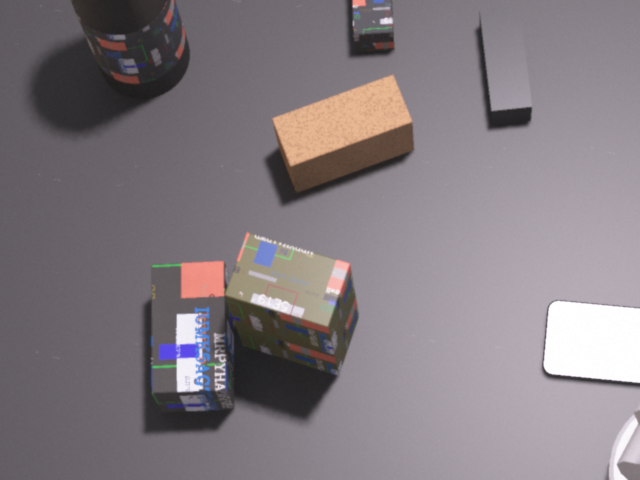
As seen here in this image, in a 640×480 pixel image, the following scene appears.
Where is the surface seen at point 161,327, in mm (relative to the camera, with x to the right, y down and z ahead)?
(-140, 77, 1935)

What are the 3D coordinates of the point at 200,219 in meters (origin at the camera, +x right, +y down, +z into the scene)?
(-0.111, -0.019, 2.041)

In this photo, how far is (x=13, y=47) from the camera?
210.6cm

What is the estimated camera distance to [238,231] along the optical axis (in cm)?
203.5

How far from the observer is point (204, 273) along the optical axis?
6.389ft

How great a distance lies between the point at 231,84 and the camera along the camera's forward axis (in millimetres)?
2080

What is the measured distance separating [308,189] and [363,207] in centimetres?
5.4

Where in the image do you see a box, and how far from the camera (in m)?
[191,337], 1.930 m

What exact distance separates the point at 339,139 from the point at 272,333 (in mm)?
191

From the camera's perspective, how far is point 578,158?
6.677 feet

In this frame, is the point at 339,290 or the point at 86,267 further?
the point at 86,267

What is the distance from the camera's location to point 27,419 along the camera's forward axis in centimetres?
199.3

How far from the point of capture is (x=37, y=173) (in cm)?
206.5

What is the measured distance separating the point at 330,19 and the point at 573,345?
0.394 m

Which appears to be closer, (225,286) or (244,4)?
(225,286)

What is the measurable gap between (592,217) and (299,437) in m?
0.337

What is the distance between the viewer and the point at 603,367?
6.447 feet
